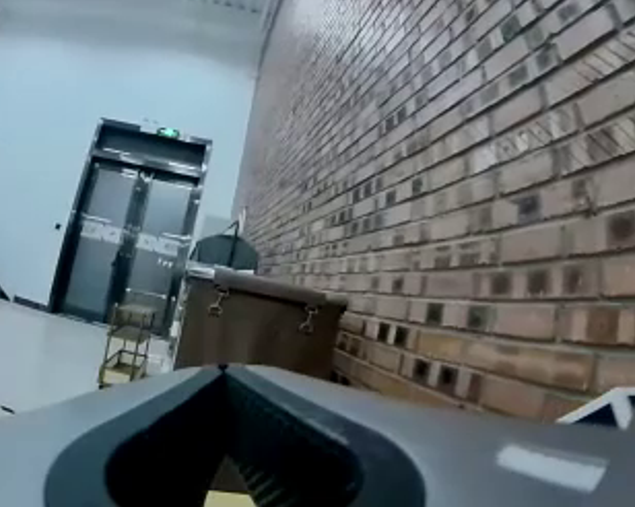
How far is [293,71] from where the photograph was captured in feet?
7.562

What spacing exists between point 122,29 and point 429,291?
5.806m

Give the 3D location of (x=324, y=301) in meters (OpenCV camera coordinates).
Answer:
(0.019, 0.118, 0.780)

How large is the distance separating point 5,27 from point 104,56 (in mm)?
2145

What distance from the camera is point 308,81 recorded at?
6.114 feet

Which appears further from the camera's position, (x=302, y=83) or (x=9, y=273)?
(x=9, y=273)

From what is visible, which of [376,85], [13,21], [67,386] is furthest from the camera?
[13,21]

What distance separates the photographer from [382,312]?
849mm

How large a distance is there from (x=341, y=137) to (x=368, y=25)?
48.8 cm

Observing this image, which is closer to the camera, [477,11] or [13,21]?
[477,11]

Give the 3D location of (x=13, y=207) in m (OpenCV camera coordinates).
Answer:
(-4.167, -0.578, 2.947)

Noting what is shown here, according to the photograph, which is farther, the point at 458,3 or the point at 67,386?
the point at 67,386

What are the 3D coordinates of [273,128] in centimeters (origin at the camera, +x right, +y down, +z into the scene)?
(-35.5, -111.2, 263.7)

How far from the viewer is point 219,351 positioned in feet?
2.263

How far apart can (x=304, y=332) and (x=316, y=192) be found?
2.739ft

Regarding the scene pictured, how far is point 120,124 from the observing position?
12.095 feet

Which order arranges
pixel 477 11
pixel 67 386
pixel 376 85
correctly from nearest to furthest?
pixel 477 11 < pixel 376 85 < pixel 67 386

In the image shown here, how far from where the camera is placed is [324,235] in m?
1.281

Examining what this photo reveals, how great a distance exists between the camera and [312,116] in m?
1.679

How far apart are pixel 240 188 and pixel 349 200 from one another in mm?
3177

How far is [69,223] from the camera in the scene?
333.9 cm

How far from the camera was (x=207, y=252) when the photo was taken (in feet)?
6.877

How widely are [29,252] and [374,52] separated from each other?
4644mm
